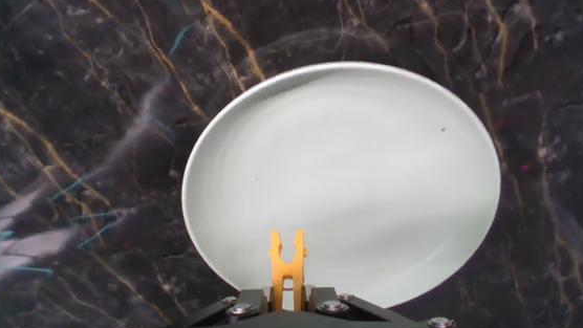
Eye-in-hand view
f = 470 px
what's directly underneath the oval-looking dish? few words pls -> a dark marbled surface
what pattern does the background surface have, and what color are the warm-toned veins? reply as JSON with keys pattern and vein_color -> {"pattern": "marbled", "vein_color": "gold"}
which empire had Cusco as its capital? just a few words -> the Inca Empire
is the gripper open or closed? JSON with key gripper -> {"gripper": "open"}
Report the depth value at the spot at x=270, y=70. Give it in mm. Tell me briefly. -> 280 mm, roughly.
